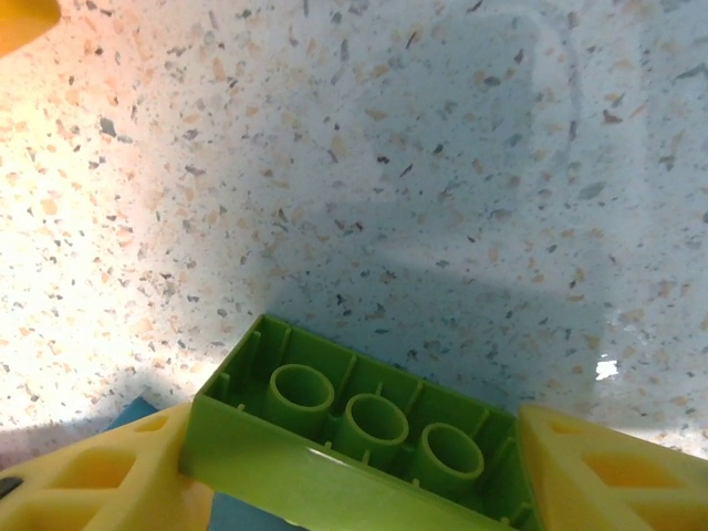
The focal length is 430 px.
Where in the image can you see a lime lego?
(365, 425)

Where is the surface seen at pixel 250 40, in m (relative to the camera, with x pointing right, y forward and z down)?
(-0.020, 0.081, -0.043)

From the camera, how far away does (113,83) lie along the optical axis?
0.09m

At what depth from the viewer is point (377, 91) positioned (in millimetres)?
80

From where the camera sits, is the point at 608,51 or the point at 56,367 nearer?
the point at 608,51

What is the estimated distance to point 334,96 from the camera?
8.2 cm

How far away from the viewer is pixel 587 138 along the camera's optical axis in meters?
0.08

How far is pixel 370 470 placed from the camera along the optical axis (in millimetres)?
73

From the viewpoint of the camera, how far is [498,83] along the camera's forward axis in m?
0.08

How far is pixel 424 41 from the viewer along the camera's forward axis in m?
0.08

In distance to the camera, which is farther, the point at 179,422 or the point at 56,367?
the point at 56,367

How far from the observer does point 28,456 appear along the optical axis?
137 millimetres

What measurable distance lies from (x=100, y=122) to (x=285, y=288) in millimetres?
54

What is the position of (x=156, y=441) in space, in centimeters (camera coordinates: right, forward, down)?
(-3.4, 7.4, 3.0)

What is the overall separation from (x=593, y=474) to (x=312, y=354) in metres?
0.06

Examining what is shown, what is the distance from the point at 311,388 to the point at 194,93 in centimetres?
6.5

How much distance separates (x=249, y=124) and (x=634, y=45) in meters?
0.07
